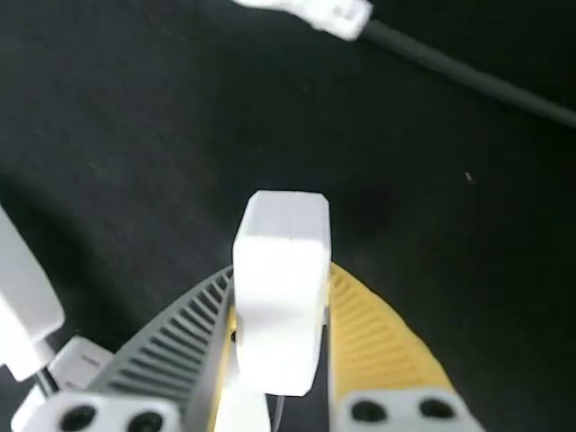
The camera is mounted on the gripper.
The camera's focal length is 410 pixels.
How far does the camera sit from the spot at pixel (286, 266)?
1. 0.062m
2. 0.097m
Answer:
2
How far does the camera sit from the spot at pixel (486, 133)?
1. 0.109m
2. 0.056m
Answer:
1
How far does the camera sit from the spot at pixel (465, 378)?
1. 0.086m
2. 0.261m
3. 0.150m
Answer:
3
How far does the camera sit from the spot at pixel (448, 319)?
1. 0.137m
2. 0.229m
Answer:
1
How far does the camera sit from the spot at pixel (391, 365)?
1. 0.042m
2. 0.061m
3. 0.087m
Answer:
3
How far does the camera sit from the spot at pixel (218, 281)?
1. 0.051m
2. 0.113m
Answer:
2
